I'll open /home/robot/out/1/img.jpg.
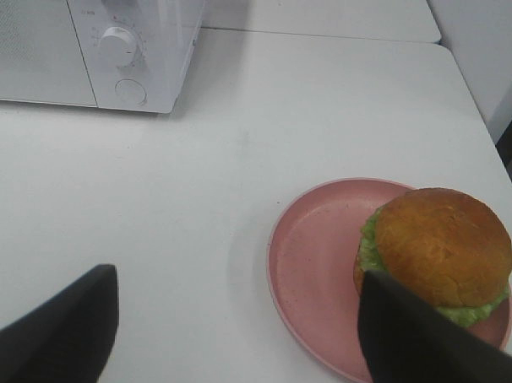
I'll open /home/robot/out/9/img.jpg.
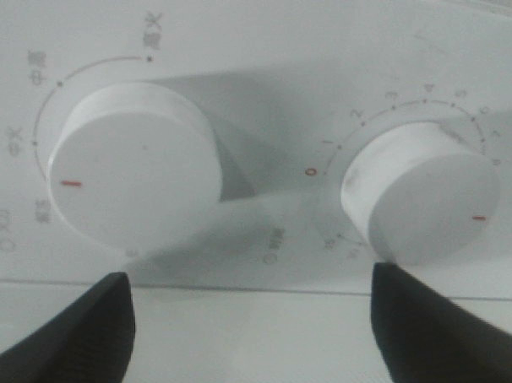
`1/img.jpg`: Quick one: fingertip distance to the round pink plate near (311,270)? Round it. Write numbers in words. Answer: Twenty-eight centimetres.
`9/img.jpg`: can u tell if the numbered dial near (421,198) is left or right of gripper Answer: Right.
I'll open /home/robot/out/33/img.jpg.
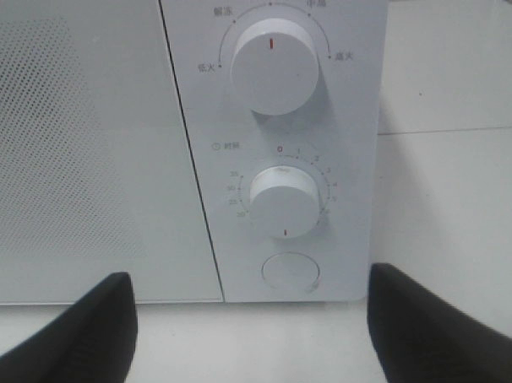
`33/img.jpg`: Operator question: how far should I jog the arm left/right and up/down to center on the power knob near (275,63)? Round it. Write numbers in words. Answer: Right: one centimetre, up: six centimetres.
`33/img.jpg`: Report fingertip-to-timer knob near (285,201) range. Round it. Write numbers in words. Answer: Ten centimetres.
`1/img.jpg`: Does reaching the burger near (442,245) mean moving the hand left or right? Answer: Right.
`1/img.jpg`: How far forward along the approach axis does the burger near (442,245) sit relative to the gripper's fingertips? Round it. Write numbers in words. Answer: Sixteen centimetres.
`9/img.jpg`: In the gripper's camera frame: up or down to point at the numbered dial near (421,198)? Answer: Up.
